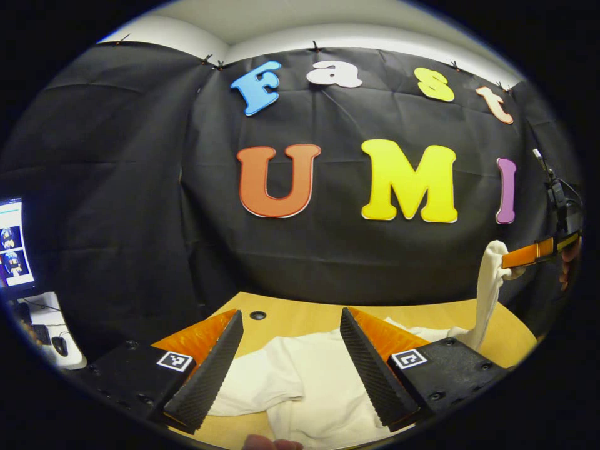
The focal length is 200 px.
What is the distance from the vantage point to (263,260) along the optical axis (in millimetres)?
699

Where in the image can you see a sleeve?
(489, 284)

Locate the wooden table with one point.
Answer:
(511,340)

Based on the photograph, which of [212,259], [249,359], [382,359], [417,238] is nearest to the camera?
[382,359]

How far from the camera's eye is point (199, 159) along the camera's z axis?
67.8cm

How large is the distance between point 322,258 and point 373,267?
0.582 ft

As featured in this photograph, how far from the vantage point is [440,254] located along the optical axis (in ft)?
1.861

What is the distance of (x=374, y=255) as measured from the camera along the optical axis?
2.017 feet

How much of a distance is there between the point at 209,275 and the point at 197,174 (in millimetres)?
471

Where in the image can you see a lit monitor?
(8, 244)

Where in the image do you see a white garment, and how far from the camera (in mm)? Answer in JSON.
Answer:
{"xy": [302, 375], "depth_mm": 287}

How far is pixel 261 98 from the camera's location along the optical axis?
63.7cm

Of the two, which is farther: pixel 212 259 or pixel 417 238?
pixel 212 259

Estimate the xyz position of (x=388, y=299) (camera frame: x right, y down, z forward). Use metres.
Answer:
(0.319, 0.301, 0.622)

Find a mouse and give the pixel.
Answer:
[59,345]

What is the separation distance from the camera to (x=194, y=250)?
734 millimetres

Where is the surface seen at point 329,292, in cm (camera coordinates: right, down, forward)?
(10.4, 26.8, 66.3)

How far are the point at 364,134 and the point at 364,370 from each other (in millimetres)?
684

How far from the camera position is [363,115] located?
0.568m

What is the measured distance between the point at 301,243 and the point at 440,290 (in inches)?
22.17

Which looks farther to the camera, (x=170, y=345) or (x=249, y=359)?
(x=249, y=359)

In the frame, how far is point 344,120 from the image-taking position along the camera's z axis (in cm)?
58.5
